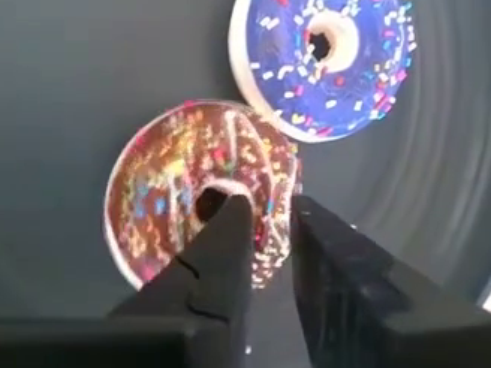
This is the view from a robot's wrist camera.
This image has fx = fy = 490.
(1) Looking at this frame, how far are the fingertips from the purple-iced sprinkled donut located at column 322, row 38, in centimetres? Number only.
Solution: 4.6
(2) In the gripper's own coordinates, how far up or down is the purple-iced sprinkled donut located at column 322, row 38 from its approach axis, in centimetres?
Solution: up by 3.8
